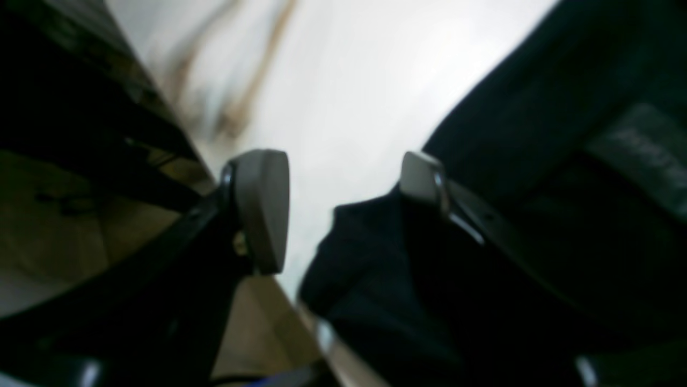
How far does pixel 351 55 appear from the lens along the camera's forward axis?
243mm

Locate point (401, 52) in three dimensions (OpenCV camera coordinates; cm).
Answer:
(4.5, -11.0, 23.0)

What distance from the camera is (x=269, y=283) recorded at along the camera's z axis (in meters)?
1.067

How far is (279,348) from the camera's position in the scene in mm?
975

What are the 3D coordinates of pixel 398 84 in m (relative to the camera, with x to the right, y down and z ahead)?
(0.042, -0.085, 0.228)

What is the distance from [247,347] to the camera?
1022 mm

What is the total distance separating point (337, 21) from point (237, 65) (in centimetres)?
10.7

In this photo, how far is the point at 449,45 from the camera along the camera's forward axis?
0.220 meters

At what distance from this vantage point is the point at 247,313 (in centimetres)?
106.4

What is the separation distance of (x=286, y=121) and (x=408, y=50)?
4.50 inches

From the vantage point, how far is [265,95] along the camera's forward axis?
0.881 ft

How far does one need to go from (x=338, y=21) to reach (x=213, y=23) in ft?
0.483

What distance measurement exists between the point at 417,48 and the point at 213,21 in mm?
220

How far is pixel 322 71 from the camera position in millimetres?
251

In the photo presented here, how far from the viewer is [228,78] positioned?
0.287m

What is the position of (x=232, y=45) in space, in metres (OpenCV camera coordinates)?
(-0.111, -0.147, 0.291)

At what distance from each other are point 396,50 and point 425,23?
0.028m
